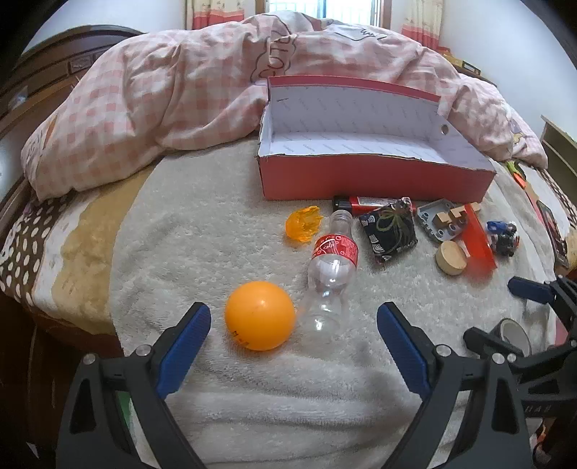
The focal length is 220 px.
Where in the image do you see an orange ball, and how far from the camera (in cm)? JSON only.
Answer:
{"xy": [260, 316], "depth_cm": 10.0}

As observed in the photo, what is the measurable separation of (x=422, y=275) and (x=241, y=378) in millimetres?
147

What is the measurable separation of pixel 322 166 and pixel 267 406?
6.88 inches

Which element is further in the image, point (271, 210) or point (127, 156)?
point (127, 156)

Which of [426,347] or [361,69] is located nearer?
[426,347]

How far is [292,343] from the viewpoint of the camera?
0.122 m

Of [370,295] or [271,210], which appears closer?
[370,295]

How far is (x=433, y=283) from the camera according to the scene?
5.70 inches

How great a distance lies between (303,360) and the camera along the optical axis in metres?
0.114

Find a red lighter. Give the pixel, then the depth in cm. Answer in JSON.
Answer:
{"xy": [361, 203], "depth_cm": 18.6}

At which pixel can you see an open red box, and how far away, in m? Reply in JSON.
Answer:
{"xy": [375, 179], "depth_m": 0.185}

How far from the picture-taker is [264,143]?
0.193 meters

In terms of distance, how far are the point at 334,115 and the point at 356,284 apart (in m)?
0.253

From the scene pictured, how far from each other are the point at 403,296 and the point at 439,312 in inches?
1.29

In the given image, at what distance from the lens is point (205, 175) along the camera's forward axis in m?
0.233

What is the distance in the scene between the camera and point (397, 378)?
0.103 meters

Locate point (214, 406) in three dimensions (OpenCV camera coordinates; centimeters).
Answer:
(-4.4, 9.2, 9.3)

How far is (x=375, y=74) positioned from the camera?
252mm

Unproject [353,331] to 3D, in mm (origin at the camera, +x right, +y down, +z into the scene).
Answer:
(38, 56, 126)

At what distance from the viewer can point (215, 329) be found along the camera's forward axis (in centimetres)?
12.5

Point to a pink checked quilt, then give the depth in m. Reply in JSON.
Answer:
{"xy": [173, 94], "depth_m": 0.224}
